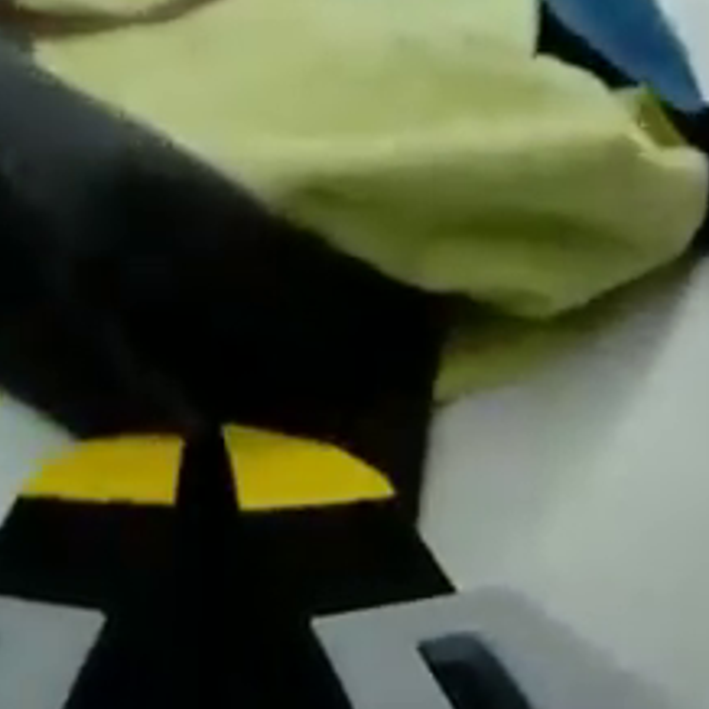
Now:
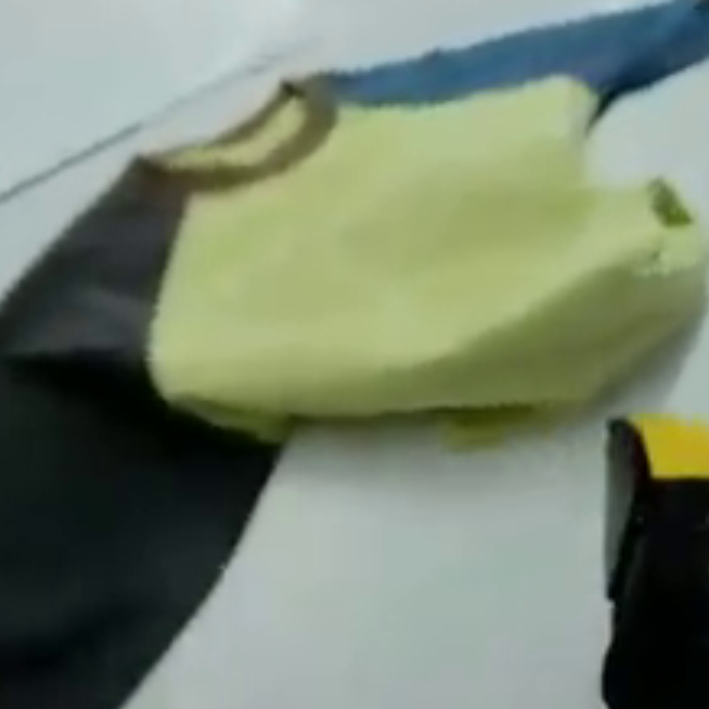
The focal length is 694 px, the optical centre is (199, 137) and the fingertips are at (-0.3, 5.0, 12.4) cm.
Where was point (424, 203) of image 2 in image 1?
[332, 74]
